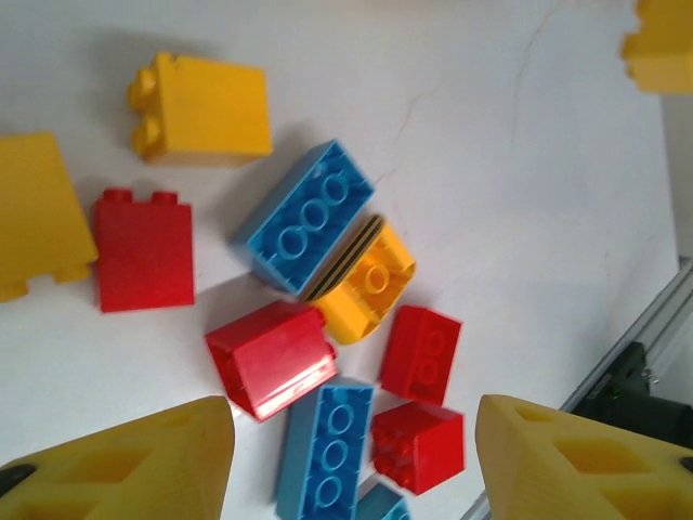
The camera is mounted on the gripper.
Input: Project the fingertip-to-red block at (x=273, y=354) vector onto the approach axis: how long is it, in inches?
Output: 2.4
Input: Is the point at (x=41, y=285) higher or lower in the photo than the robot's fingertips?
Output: higher
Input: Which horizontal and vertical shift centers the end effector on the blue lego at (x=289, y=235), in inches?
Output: left 1.0, then up 0.1
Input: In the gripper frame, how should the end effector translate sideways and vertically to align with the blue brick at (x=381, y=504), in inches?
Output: right 0.6, then down 5.5
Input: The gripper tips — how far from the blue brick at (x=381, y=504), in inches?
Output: 6.2
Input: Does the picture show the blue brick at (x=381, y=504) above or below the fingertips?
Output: below
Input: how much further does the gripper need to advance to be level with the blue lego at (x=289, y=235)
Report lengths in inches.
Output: 3.8
